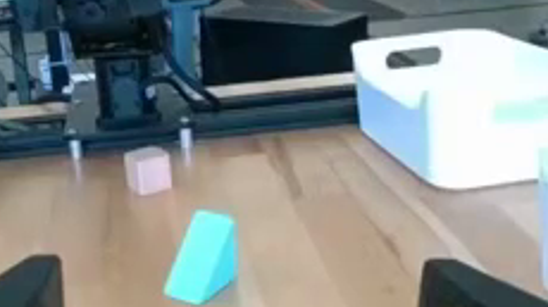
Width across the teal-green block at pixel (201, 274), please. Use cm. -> My estimate is 3.8 cm.
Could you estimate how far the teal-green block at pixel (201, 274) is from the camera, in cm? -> Close to 48.3 cm.
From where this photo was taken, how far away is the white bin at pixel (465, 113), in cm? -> About 57.6 cm.
